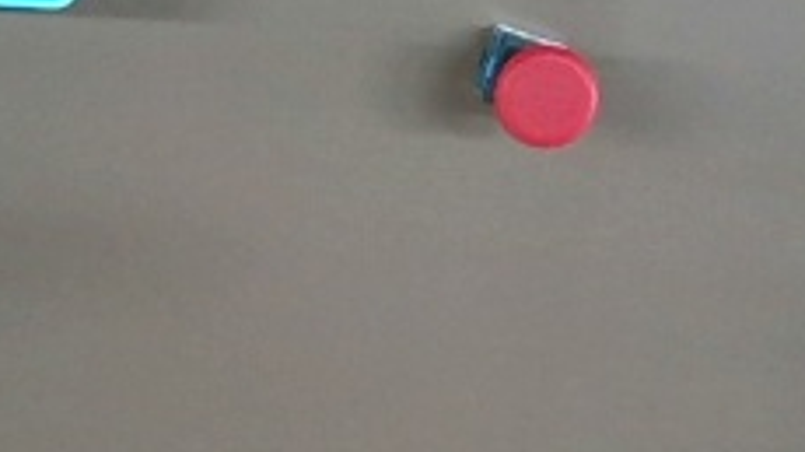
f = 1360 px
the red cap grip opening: 3.9 centimeters.
